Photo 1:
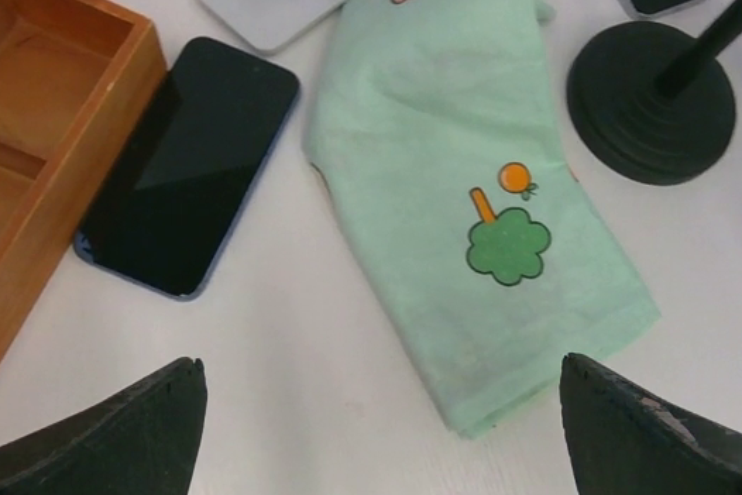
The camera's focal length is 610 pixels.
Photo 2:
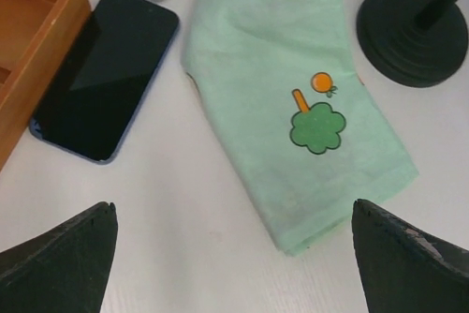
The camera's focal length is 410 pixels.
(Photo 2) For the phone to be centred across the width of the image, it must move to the right.
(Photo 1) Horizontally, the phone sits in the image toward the left.
